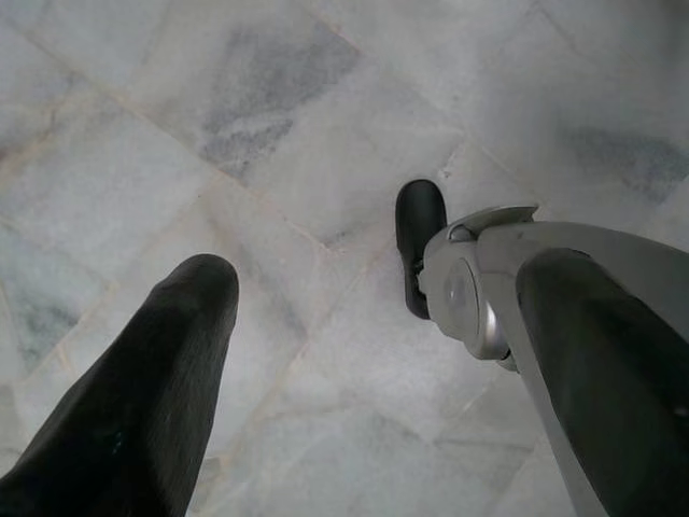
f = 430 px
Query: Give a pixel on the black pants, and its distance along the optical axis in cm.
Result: not in this picture
Query: What distance is the marble floor at pixel (269,128) from the camera at? Report lengths in cm.
Result: 58.1
